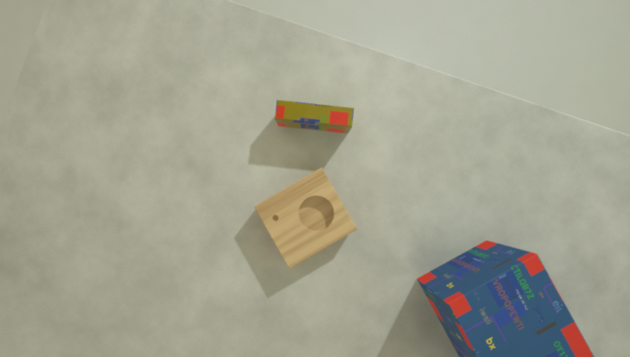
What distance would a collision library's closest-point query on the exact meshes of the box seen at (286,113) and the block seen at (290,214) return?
around 3.7 cm
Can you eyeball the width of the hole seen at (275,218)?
around 0.5 cm
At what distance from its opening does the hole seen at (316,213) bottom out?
around 0.9 cm
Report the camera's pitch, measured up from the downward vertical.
around 3 deg
